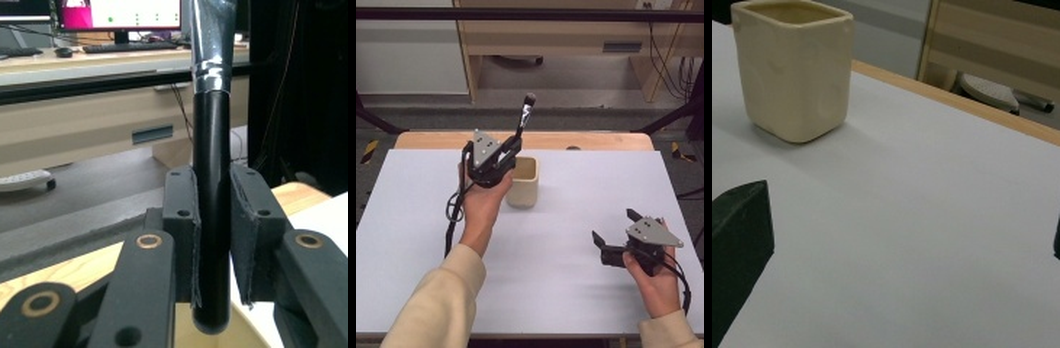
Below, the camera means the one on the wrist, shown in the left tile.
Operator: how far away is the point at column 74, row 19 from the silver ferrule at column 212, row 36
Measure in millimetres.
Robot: Around 1574 millimetres, point to point.
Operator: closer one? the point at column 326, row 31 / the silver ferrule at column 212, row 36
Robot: Looks like the silver ferrule at column 212, row 36.
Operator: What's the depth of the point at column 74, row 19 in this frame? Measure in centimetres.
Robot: The camera is 145.3 centimetres from the point at column 74, row 19.
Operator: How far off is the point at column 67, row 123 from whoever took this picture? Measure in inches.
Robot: 49.9 inches.
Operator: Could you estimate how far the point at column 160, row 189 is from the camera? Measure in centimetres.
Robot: It's 178.2 centimetres away.
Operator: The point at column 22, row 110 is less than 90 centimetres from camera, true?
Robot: no
